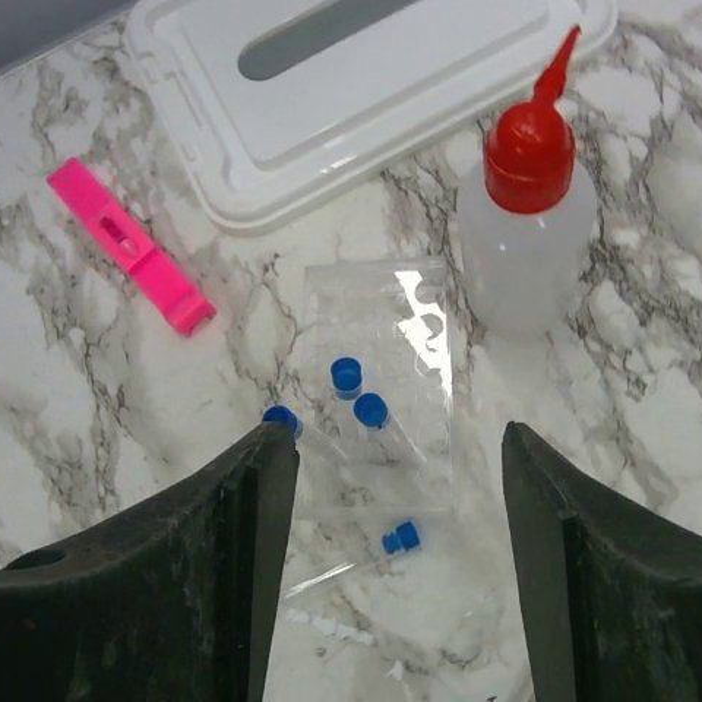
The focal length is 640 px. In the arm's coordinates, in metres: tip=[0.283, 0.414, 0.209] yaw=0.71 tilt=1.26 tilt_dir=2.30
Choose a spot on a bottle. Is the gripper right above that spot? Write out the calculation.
Bottle: pixel (530, 190)
Where the gripper would land: (439, 531)
Offset right in the image ≈ 0.043 m
Offset up in the image ≈ 0.103 m
Image right, in the arm's axes = (cos(yaw), sin(yaw)) = (cos(0.71), sin(0.71)) = (0.758, 0.652)
Image up, in the arm's axes = (-sin(yaw), cos(yaw)) = (-0.652, 0.758)
Move = offset right × image right + offset up × image up = 0.043 × (0.758, 0.652) + 0.103 × (-0.652, 0.758) = (-0.035, 0.106) m
Goal = tip + move = (0.283, 0.414) + (-0.035, 0.106) = (0.248, 0.520) m
Length of the move = √((-0.035)² + 0.106²) = 0.112 m
Lined up (within 0.02 m)? 0.112 ≥ 0.02, so no
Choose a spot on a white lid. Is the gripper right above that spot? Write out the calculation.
White lid: pixel (284, 138)
Where the gripper would land: (439, 531)
Offset right in the image ≈ -0.089 m
Offset up in the image ≈ 0.234 m
Image right, in the arm's axes = (cos(yaw), sin(yaw)) = (cos(0.71), sin(0.71)) = (0.758, 0.652)
Image up, in the arm's axes = (-sin(yaw), cos(yaw)) = (-0.652, 0.758)
Move = offset right × image right + offset up × image up = -0.089 × (0.758, 0.652) + 0.234 × (-0.652, 0.758) = (-0.220, 0.119) m
Goal = tip + move = (0.283, 0.414) + (-0.220, 0.119) = (0.063, 0.533) m
Length of the move = √((-0.220)² + 0.119²) = 0.250 m
Lined up (within 0.02 m)? 0.250 ≥ 0.02, so no
